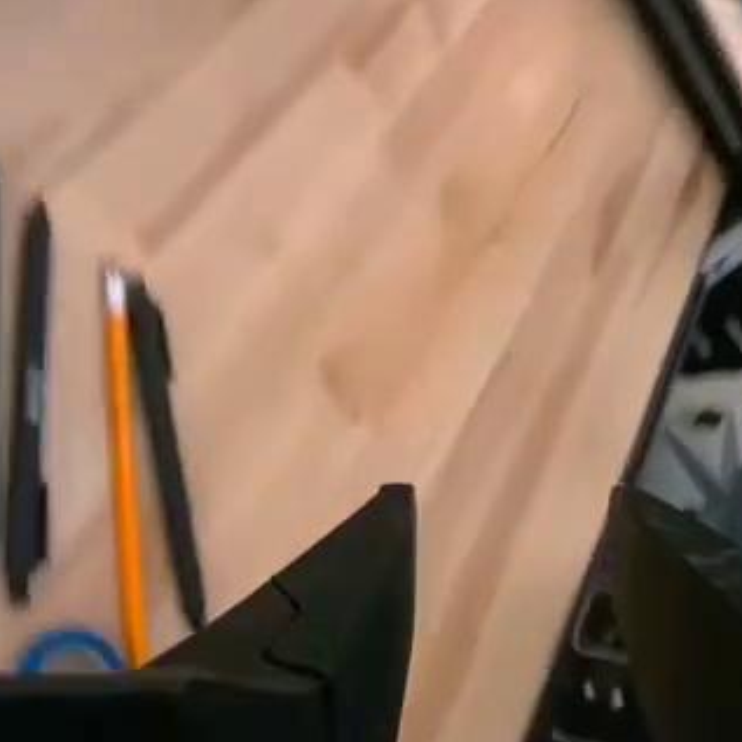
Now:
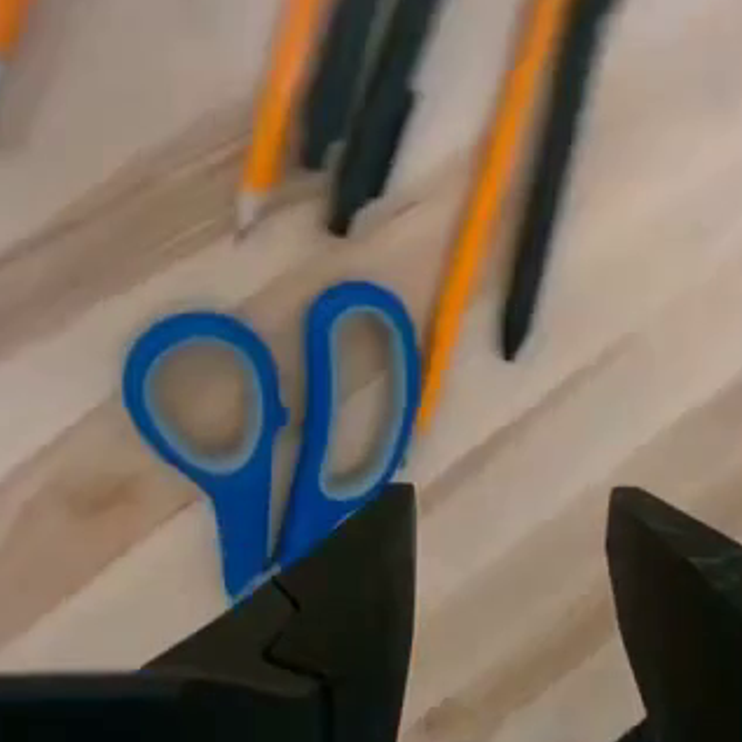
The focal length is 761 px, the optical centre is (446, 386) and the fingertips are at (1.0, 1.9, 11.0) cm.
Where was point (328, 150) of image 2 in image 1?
out of view
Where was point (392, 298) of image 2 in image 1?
[85, 634]
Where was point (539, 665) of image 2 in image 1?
out of view
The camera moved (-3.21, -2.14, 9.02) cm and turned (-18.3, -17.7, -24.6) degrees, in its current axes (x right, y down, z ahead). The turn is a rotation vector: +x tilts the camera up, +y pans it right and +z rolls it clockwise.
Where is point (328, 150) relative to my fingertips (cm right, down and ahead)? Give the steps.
In image 1: out of view, so can't triangulate
Estimated depth ≈ 19.6 cm
Right of the camera = (x - centre x) × depth / focal length = (328 - 446) × 19.6 / 761 = -3.0 cm
Down from the camera = (y - centre y) × depth / focal length = (150 - 386) × 19.6 / 761 = -6.1 cm
Offset = (right, down, depth) - fingertips = (-3.0, -6.1, 19.6) - (1.0, 1.9, 11.0) = (-4.0, -8.0, 8.6) cm
Between the fingers? no
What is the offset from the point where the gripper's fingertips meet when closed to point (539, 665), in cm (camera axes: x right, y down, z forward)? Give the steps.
In image 1: out of view, so can't triangulate
Estimated depth ≈ 31.0 cm
Right of the camera = (x - centre x) × depth / focal length = (539 - 446) × 31.0 / 761 = 3.8 cm
Down from the camera = (y - centre y) × depth / focal length = (665 - 386) × 31.0 / 761 = 11.4 cm
Offset = (right, down, depth) - fingertips = (3.8, 11.4, 31.0) - (1.0, 1.9, 11.0) = (2.8, 9.5, 20.0) cm
Between the fingers? no
